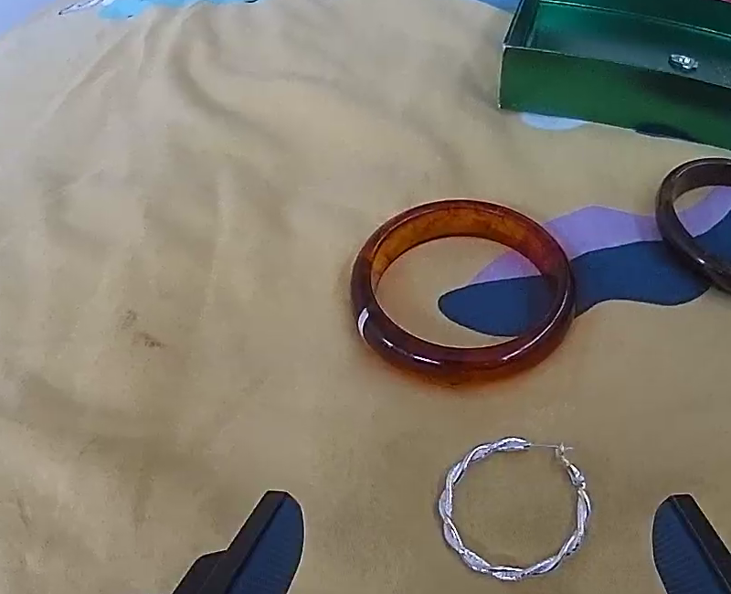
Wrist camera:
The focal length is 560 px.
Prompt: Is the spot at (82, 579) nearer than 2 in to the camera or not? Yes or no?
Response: No

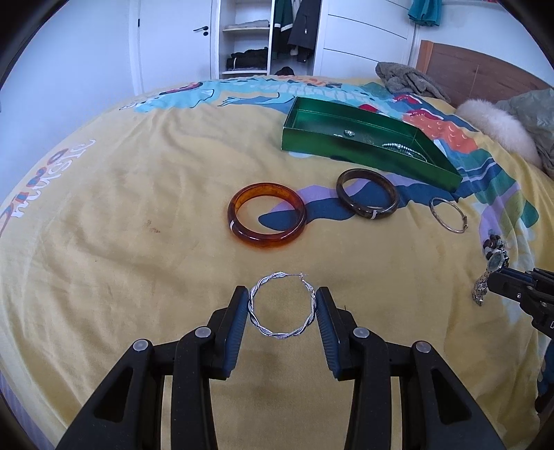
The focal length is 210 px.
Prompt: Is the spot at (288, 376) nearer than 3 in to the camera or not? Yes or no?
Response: No

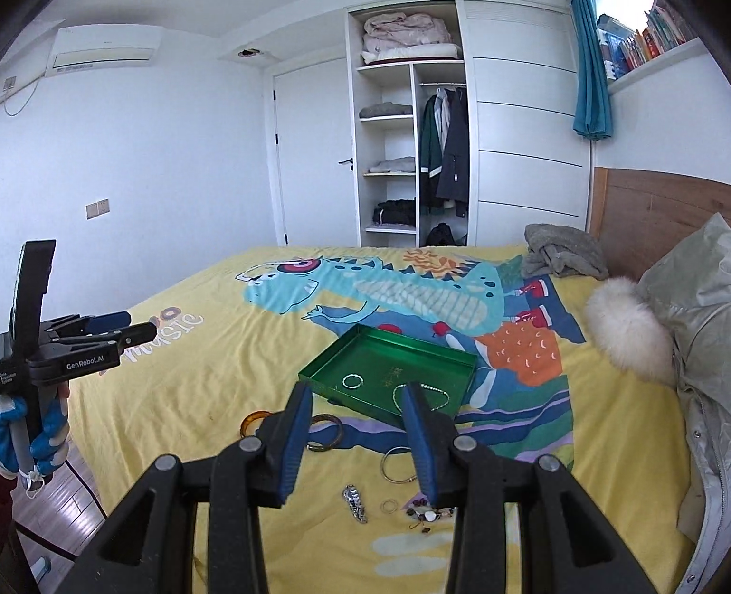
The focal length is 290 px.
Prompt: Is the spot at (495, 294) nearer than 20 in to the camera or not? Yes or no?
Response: No

